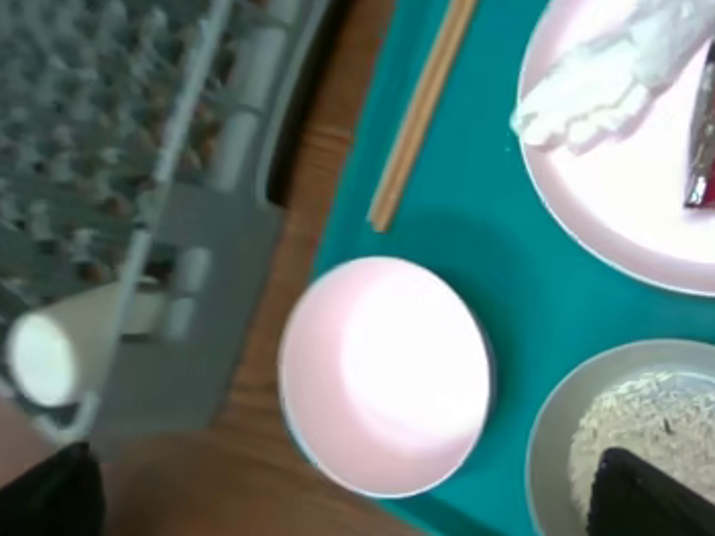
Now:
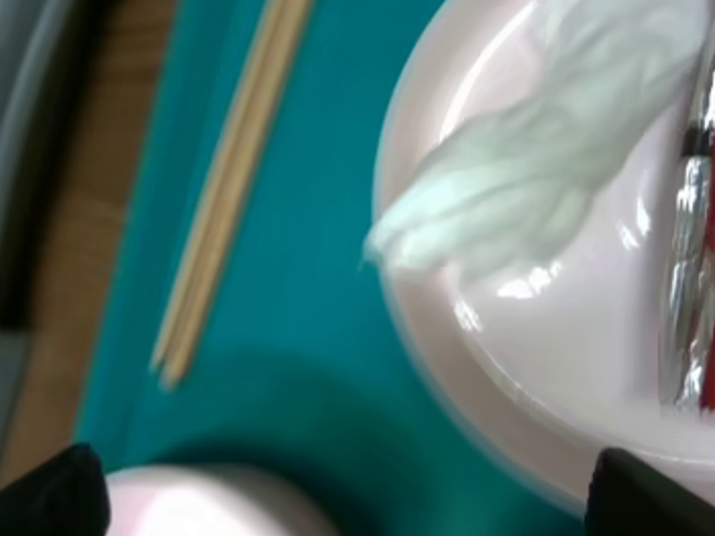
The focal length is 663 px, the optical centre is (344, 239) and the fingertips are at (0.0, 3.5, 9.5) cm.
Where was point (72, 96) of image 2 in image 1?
[321, 60]
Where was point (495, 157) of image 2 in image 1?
[588, 64]
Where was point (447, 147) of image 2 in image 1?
[559, 61]
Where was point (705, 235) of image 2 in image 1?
out of view
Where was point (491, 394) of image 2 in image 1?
[585, 221]
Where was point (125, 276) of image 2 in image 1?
[353, 162]
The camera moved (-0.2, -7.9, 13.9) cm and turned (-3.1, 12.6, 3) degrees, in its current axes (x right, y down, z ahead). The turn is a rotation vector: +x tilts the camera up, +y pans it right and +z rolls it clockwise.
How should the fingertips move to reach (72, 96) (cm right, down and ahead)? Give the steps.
Same point in image 1: (321, 60)
Lens distortion: small
With the camera's turn undone = (321, 60) rotated by (3.1, -12.6, -3) degrees = (159, 19)
Disparity in x = 159 - 72 = 87 px
Pixels from centre = 159 - 344 = -185 px
Depth = (focal length · move right - pixels from centre · move ahead) / disparity = (663 · (-0.2) - (-185) · 13.9) / 87 = (-132.6 - (-2571.5)) / 87 = 2438.9 / 87 = 28.0 cm
Right of the camera = (x - centre x) · depth / focal length = (72 - 344) · 28.0 / 663 = -11.5 cm
Down from the camera = (y - centre y) · depth / focal length = (96 - 239) · 28.0 / 663 = -6.0 cm
Offset = (right, down, depth) - fingertips = (-11.5, -6.0, 28.0) - (0.0, 3.5, 9.5) = (-11.5, -9.5, 18.5) cm
Between the fingers? no
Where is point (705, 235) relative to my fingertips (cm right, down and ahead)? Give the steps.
Same point in image 1: out of view, so can't triangulate
Depth by eye ≈ 16.9 cm
Right of the camera = (x - centre x) · depth / focal length = (705 - 344) · 16.9 / 663 = 9.2 cm
Down from the camera = (y - centre y) · depth / focal length = (235 - 239) · 16.9 / 663 = -0.1 cm
Offset = (right, down, depth) - fingertips = (9.2, -0.1, 16.9) - (0.0, 3.5, 9.5) = (9.2, -3.6, 7.4) cm
Between the fingers? no
